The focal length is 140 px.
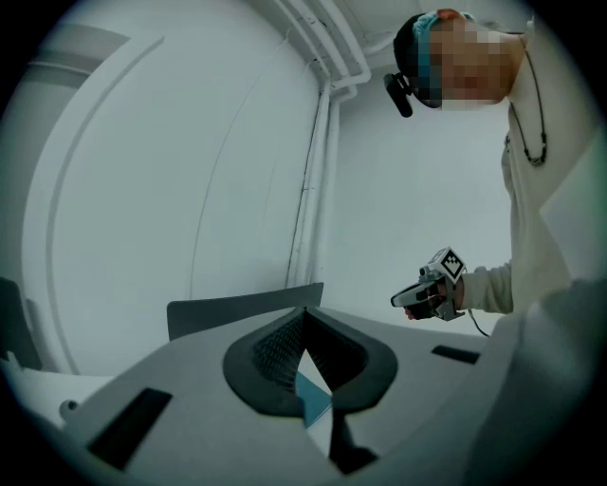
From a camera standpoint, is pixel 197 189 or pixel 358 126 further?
pixel 358 126

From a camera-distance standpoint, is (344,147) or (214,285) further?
(344,147)

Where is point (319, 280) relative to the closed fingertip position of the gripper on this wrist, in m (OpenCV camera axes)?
(0.085, 0.205, 0.801)

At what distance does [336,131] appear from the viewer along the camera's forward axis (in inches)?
40.98

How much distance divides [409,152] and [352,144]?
0.509 meters

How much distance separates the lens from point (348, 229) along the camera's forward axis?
3.455 feet

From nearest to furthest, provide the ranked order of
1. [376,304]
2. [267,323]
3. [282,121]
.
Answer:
1. [267,323]
2. [282,121]
3. [376,304]

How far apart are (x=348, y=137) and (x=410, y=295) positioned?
1.458m

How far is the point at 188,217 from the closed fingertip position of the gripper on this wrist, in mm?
481

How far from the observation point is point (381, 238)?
94.8 centimetres

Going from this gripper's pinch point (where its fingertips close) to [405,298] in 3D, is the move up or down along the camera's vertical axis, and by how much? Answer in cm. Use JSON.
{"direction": "down", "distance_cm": 8.2}

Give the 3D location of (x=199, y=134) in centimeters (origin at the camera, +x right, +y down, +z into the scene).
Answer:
(-35.9, -36.4, 35.3)

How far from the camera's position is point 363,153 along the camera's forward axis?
109.0 cm

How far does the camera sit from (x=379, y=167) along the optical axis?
3.336ft

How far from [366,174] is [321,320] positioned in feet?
4.096

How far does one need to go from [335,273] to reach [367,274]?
23.4 cm

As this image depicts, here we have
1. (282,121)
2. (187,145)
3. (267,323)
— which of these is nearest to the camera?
(267,323)

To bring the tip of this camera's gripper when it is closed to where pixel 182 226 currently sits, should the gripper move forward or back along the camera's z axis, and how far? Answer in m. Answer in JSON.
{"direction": "forward", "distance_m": 0.256}

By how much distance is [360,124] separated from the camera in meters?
1.139

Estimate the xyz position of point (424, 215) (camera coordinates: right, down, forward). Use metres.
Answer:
(0.850, -0.179, 0.837)

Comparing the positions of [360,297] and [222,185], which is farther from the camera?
[360,297]

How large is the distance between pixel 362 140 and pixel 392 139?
268mm

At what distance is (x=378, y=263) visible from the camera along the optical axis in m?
0.931

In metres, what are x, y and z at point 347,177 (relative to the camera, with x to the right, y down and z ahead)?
(0.359, -0.532, 1.120)

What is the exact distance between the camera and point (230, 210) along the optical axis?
0.503 meters

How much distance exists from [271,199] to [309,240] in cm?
29.8

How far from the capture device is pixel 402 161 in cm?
94.0
